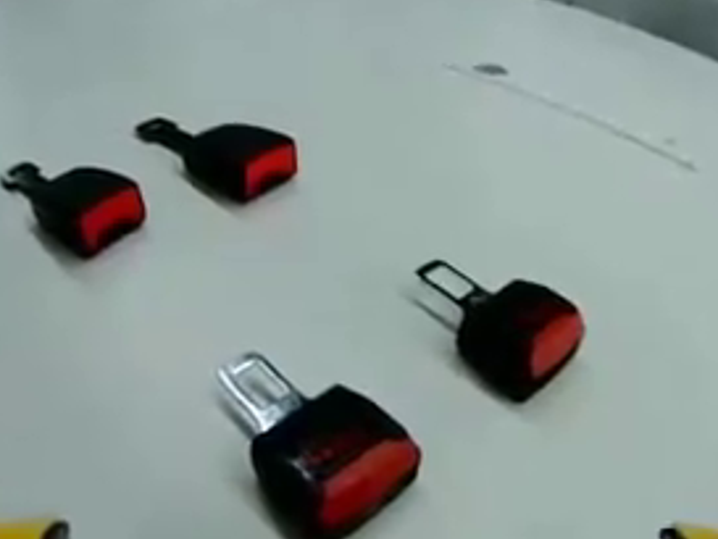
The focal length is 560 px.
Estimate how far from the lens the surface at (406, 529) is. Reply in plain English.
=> The camera depth at the surface at (406, 529) is 18.9 cm.
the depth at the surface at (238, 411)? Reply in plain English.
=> Relative to the camera, the surface at (238, 411) sits at a depth of 22.5 cm.
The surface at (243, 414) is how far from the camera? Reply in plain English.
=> The surface at (243, 414) lies at roughly 22.4 cm from the camera.
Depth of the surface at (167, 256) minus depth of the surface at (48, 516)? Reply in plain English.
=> The distance from the camera to the surface at (167, 256) exceeds that to the surface at (48, 516) by 12.5 cm.
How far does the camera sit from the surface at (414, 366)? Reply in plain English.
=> From where the picture was taken, the surface at (414, 366) is about 25.1 cm away.
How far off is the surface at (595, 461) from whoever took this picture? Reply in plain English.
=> From where the picture was taken, the surface at (595, 461) is about 21.5 cm away.
